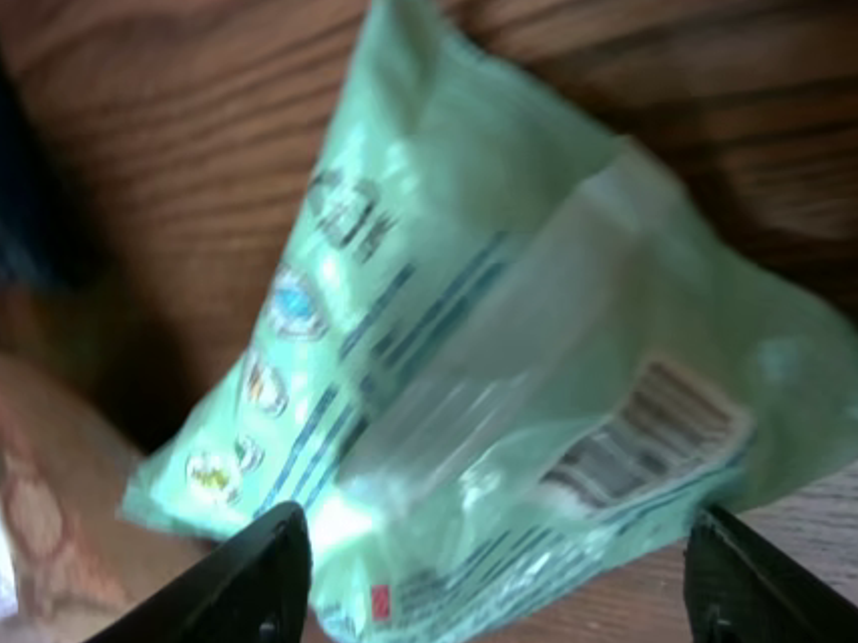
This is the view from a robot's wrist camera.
move needed by the fingertips to reach the green packet seen at <529, 374>, gripper frame
(a) 0.5 cm right / 2.9 cm down / 0.2 cm back
(b) 0.5 cm right / 2.9 cm up / 0.2 cm back
(b) 0.5 cm right / 2.9 cm up / 0.2 cm back
